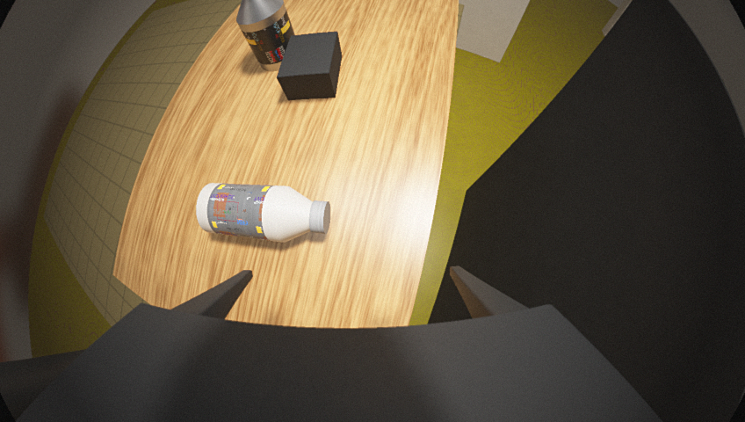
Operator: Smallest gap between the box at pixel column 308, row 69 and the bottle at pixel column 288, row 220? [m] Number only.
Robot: 0.124
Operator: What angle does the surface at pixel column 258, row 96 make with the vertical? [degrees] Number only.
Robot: 90
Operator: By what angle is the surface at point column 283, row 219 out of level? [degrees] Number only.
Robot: 35
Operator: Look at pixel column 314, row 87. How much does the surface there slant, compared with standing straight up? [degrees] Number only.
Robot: 0
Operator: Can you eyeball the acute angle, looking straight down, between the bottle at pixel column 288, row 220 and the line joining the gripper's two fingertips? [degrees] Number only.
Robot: 6
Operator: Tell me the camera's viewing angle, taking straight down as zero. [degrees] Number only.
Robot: 13
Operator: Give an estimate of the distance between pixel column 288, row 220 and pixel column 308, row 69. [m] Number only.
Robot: 0.168
